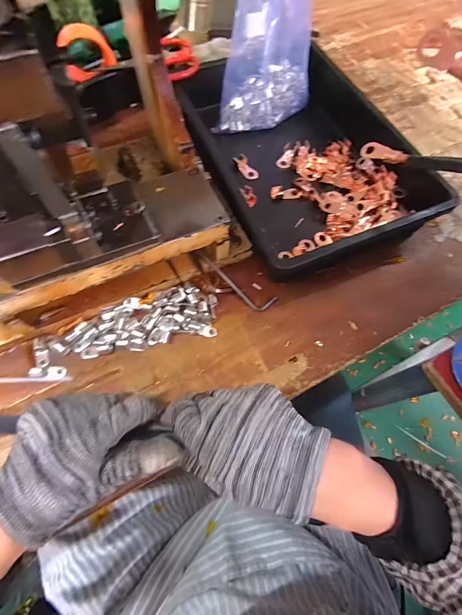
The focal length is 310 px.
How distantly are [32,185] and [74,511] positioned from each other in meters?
0.21

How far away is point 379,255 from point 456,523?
11.50 inches

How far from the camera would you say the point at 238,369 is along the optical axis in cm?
33.1

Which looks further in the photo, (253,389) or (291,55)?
(291,55)

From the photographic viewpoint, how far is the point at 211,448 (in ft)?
0.65

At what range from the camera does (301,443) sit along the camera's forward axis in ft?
0.69

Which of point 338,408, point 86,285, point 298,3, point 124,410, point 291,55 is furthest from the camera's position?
point 338,408

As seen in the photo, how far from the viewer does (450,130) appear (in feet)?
1.64

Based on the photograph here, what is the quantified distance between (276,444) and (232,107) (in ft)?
1.55

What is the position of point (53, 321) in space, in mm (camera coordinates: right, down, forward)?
(-194, 15, 337)

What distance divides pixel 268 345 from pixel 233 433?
152 millimetres

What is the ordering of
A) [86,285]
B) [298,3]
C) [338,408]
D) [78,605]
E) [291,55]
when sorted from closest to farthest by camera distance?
[86,285]
[78,605]
[298,3]
[291,55]
[338,408]

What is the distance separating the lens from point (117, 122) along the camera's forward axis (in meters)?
0.49

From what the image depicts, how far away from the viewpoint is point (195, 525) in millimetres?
381

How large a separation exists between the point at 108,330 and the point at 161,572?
275 mm

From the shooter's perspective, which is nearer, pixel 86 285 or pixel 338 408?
pixel 86 285

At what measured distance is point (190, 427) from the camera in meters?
0.21

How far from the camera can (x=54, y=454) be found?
7.52 inches

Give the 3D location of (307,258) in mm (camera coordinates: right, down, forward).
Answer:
(79, -51, 317)

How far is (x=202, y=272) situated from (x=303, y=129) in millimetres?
355

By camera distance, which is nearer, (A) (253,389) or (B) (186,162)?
(A) (253,389)

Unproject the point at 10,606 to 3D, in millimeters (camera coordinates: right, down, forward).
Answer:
(-148, 201, 209)

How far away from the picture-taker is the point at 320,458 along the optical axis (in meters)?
0.20
